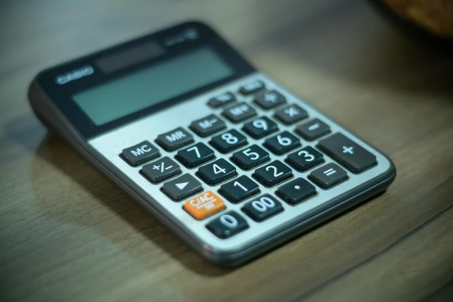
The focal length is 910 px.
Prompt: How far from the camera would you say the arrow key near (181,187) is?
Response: Around 40.2 cm.

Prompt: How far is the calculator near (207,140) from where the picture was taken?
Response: Around 43.7 cm.

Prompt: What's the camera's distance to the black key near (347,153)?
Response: Around 42.4 cm.

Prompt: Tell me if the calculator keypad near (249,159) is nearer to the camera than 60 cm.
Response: Yep.

